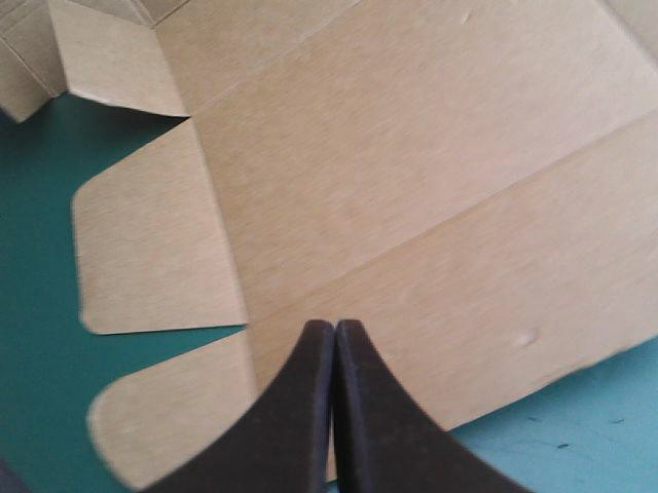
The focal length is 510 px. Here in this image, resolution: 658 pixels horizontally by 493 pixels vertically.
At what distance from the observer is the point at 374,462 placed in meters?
0.066

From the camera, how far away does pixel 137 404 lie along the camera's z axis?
301 mm

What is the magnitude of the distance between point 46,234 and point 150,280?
93 millimetres

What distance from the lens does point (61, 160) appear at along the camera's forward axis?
15.96 inches

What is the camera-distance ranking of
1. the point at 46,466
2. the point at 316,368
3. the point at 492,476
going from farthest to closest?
the point at 46,466 > the point at 316,368 > the point at 492,476

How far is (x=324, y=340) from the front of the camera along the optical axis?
0.105m

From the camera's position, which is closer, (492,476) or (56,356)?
(492,476)

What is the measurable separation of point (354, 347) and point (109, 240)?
0.304 meters

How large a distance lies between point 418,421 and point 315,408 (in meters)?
0.016

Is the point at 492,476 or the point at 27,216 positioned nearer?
the point at 492,476

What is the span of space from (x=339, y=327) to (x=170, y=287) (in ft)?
0.818

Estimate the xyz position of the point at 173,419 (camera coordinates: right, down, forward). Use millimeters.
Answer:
(-89, 114, 295)

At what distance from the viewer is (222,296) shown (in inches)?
13.08

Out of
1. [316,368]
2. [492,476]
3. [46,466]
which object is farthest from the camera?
[46,466]

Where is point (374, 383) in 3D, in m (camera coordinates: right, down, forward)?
(0.008, 0.028, 0.089)

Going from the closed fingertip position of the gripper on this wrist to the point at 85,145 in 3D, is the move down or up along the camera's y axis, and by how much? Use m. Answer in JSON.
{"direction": "up", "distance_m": 0.095}

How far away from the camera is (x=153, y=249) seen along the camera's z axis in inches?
13.97

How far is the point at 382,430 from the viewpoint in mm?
75

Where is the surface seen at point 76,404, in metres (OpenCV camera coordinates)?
(-0.148, 0.107, 0.303)

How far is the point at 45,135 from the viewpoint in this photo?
42.2 cm

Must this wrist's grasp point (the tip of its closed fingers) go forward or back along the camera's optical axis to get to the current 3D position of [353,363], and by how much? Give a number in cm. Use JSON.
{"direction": "back", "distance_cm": 2.6}

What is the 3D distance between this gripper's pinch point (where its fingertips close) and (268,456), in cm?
5.6

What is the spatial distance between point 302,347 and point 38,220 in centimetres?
34.4

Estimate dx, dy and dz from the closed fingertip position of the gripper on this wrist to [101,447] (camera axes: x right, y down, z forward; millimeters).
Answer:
(-129, 95, 167)

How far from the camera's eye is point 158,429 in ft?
0.958

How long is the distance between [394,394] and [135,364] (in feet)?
0.879
